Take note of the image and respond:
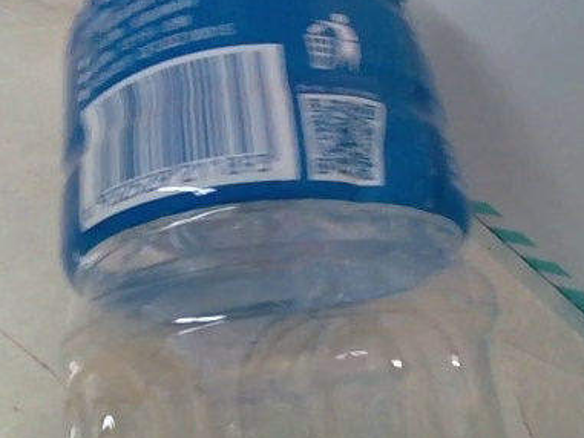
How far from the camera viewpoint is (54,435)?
111mm

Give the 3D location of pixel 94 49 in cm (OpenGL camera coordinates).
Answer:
(-3.0, 2.6, -9.3)

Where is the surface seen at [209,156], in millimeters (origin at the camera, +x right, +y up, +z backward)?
(-11, 8, -78)

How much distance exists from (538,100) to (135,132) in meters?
0.094

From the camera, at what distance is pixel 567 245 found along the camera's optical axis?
0.505ft

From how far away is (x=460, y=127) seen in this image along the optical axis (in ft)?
0.508

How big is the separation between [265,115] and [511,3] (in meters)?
0.074

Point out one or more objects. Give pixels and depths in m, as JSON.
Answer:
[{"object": "blue-labelled bottle", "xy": [258, 143], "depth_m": 0.078}]

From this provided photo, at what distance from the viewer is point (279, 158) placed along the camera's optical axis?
0.252ft

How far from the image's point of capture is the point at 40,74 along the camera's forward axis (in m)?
0.144

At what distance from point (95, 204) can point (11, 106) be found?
0.071 m

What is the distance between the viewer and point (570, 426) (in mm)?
132

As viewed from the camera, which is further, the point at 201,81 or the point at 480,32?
the point at 480,32

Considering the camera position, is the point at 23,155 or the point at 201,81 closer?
the point at 201,81

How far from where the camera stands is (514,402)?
0.132 m

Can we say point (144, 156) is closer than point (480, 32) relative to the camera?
Yes

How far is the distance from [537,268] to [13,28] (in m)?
0.148

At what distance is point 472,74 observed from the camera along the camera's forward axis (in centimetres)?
14.3
